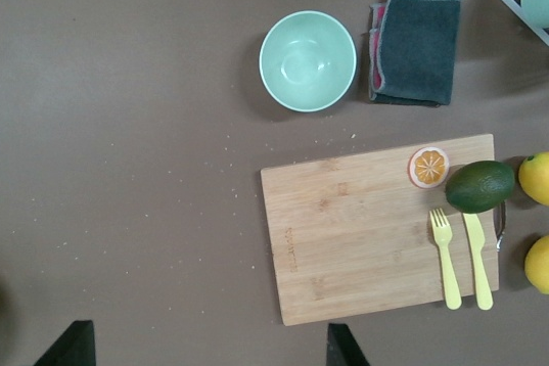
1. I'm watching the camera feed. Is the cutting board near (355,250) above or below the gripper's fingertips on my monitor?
The cutting board near (355,250) appears above the gripper's fingertips in the picture.
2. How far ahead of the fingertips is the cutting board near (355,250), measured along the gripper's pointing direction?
Something like 39.5 centimetres.
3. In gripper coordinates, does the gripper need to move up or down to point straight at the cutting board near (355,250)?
It's down in the gripper's frame.
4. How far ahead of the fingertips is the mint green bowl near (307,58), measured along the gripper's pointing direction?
Something like 37.8 centimetres.
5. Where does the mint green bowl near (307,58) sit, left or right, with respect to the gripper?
Right!
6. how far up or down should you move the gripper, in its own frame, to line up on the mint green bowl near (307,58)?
You'd move 18.8 centimetres up.
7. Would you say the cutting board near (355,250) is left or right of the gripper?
Right for the cutting board near (355,250).
